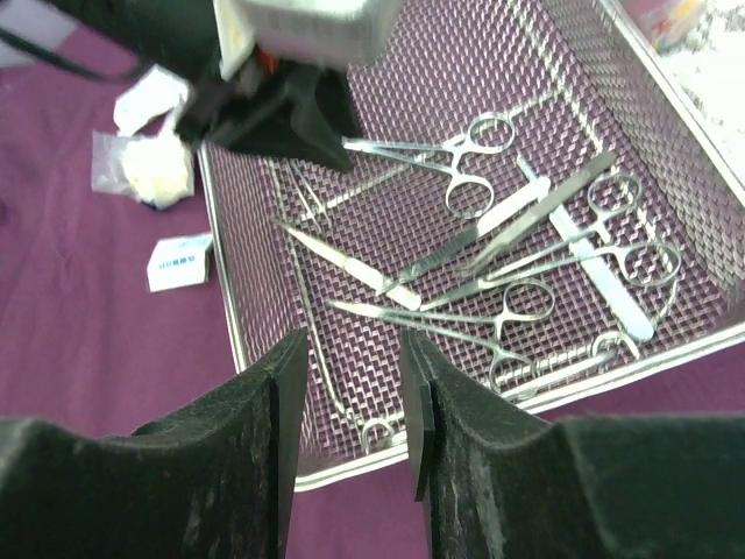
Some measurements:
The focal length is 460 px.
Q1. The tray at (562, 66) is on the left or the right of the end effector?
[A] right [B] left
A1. [A] right

